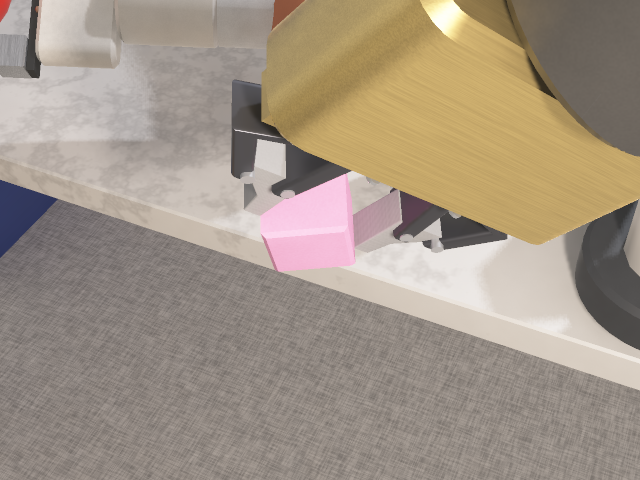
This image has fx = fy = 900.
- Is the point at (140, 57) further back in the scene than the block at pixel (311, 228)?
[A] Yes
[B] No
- A
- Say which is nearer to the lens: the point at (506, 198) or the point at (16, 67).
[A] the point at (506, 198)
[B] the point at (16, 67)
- A
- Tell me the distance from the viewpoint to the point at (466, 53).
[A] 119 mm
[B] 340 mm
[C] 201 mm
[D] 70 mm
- C
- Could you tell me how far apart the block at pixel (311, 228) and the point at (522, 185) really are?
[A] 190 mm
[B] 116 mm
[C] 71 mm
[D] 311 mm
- C
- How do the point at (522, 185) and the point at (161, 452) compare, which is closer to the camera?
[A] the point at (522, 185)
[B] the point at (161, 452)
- A
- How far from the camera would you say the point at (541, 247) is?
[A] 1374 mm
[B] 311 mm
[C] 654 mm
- C
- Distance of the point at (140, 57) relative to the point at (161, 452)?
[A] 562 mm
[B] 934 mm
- B
